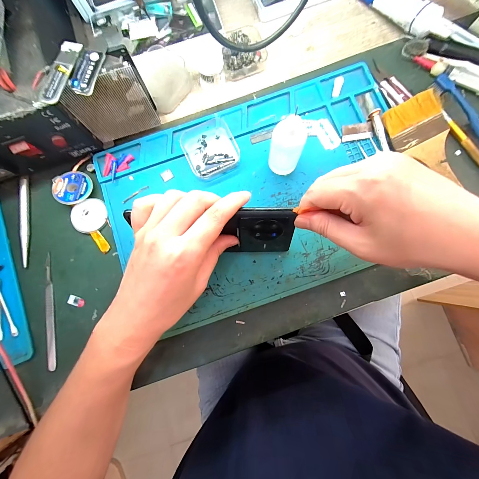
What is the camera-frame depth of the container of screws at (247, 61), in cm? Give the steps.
Edge pixels: (244, 26), (244, 78)
Actual size across the line of sight ≈ 7.0 cm
Size in pixels = 78 - 26 = 52 px
Focal length ≈ 220 px
Distance = focal length * actual size / size in pixels = 220 * 7.0 / 52 = 29.6 cm
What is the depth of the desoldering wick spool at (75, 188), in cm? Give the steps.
Edge pixels: (51, 188), (93, 188)
Actual size across the line of sight ≈ 5.2 cm
Size in pixels = 93 - 51 = 42 px
Distance = focal length * actual size / size in pixels = 220 * 5.2 / 42 = 27.2 cm
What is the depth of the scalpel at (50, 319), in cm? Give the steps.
Edge pixels: (47, 252), (52, 372)
Actual size across the line of sight ≈ 14.3 cm
Size in pixels = sqrt((52 - 47)^2 + (372 - 252)^2) = 120 px
Distance = focal length * actual size / size in pixels = 220 * 14.3 / 120 = 26.2 cm
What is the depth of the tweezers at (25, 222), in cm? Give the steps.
Edge pixels: (24, 176), (24, 268)
Actual size across the line of sight ≈ 11.6 cm
Size in pixels = 268 - 176 = 92 px
Distance = focal length * actual size / size in pixels = 220 * 11.6 / 92 = 27.7 cm
